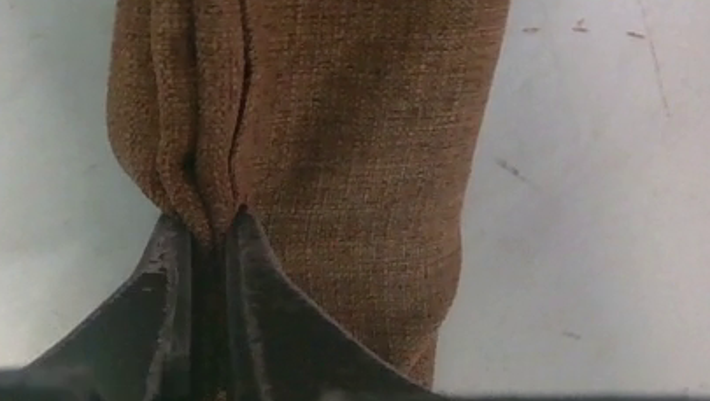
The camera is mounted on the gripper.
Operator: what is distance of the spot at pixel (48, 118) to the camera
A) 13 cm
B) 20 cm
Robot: A) 13 cm
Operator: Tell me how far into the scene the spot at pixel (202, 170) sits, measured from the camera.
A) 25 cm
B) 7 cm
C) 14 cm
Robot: C) 14 cm
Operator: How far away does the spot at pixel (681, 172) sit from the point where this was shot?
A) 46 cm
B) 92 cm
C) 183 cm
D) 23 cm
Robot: D) 23 cm
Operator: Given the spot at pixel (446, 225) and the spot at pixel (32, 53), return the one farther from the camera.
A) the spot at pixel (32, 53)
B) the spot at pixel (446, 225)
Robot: B) the spot at pixel (446, 225)
